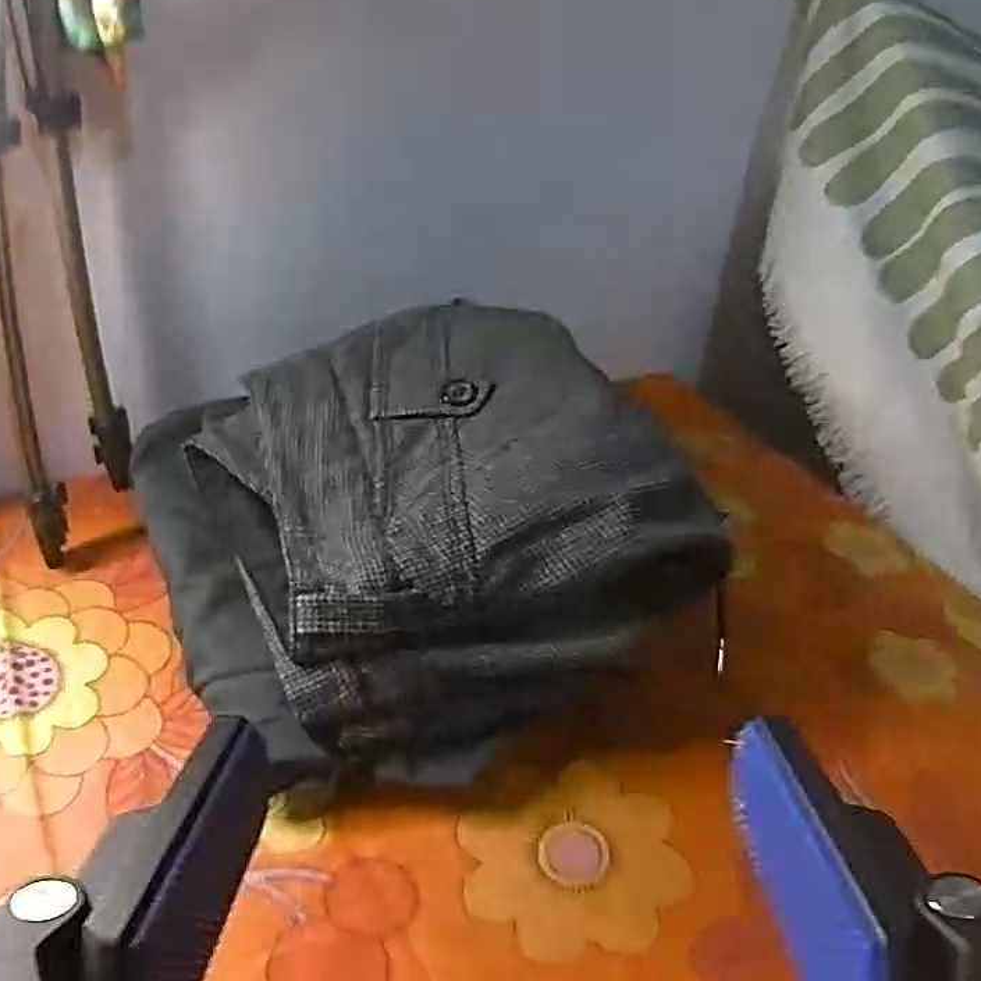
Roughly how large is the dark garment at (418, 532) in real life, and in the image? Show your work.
True size ≈ 21.2 cm
Edge pixels: (251, 606), (659, 428)
Apparent size = √((659 - 251)² + (606 - 428)²) = 445 px
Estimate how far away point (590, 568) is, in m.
0.362
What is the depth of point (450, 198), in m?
0.558
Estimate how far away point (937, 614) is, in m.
0.506
